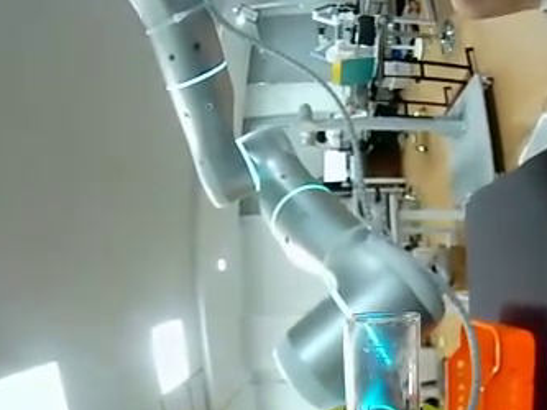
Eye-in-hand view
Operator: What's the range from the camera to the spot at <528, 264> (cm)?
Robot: 37 cm.
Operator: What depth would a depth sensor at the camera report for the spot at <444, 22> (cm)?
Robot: The camera is 277 cm from the spot at <444, 22>.
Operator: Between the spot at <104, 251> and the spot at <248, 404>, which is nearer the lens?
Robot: It's the spot at <104, 251>.
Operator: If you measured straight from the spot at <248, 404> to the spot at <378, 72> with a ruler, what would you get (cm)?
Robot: Roughly 469 cm.
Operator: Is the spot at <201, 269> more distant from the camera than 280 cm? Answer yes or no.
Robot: Yes
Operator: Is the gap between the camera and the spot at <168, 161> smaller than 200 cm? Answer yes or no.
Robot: No
